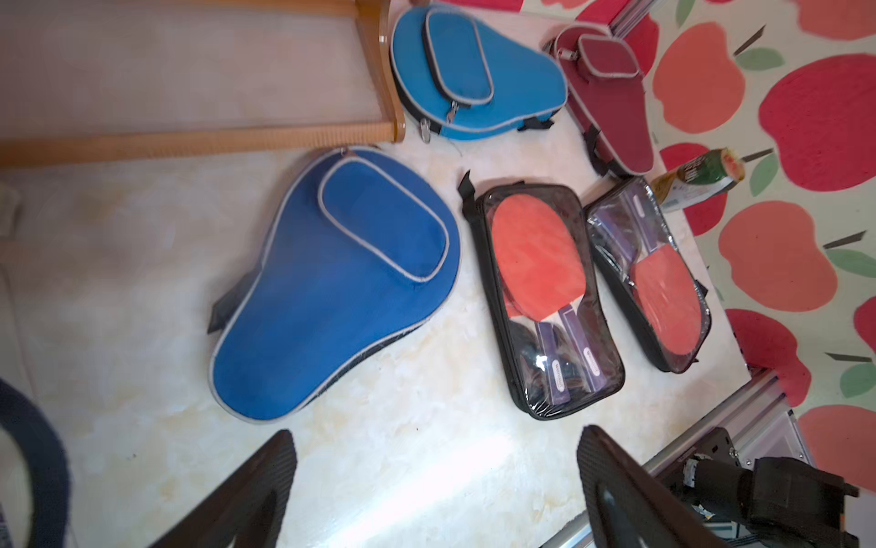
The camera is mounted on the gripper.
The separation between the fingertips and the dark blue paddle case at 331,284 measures 0.219m.
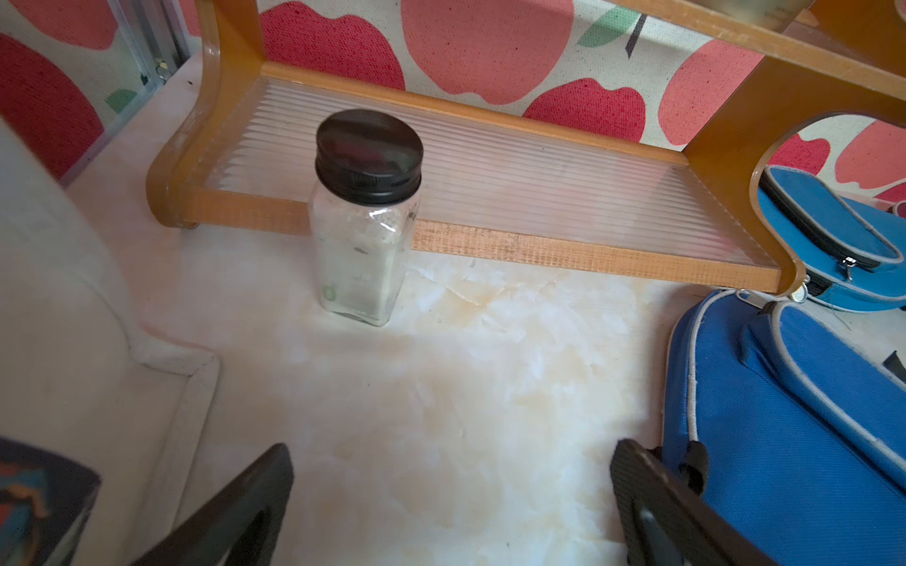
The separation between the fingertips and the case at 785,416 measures 0.210m.
